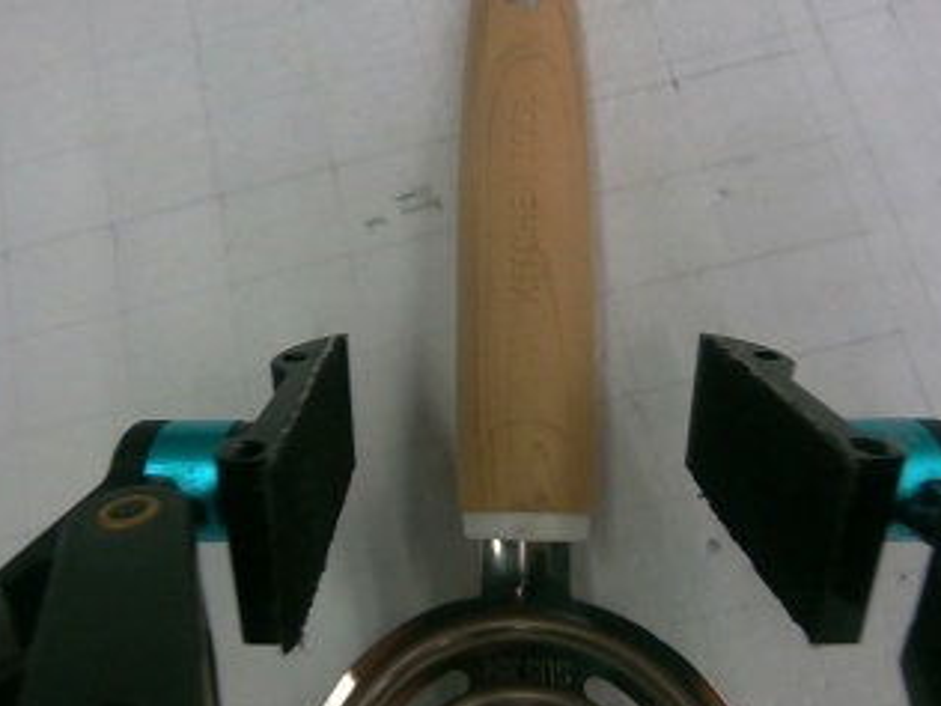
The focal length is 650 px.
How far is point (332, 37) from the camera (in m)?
0.14
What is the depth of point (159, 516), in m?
0.06
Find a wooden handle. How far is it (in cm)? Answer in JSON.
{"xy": [528, 344], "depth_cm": 9.9}
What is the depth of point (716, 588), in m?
0.11
